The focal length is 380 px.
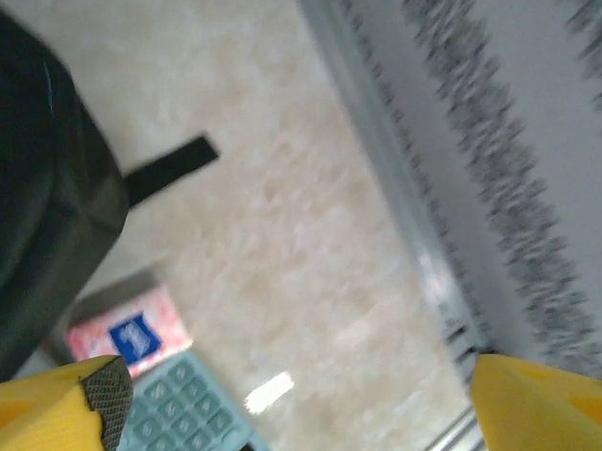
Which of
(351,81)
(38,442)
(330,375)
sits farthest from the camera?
(351,81)

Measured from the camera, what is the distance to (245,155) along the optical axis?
1.146 ft

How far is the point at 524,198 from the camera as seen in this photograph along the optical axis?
368 mm

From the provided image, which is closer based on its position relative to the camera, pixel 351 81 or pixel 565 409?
pixel 565 409

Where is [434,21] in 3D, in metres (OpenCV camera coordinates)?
(0.129, -0.197, 0.366)

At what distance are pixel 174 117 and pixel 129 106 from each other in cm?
3.6

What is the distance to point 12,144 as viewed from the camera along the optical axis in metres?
0.17

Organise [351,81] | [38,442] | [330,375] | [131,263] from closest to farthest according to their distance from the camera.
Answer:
1. [38,442]
2. [131,263]
3. [330,375]
4. [351,81]

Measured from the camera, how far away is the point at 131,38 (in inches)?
12.49

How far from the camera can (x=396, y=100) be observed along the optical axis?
0.45 meters

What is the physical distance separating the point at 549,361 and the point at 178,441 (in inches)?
16.16

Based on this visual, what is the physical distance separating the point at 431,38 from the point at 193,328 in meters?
0.36

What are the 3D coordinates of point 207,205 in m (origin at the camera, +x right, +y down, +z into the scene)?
(-0.082, -0.017, 0.333)

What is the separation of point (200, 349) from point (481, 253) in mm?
333

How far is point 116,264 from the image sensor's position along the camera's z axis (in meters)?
0.30

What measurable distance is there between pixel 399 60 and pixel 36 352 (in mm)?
438

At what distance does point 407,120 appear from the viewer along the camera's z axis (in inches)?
17.69

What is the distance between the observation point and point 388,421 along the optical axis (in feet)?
1.28

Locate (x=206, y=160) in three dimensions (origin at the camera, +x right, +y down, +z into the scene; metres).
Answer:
(-0.083, -0.057, 0.335)

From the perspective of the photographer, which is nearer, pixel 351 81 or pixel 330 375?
pixel 330 375

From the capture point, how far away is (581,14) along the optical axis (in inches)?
10.68

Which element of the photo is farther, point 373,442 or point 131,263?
point 373,442

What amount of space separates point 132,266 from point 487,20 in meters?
0.36
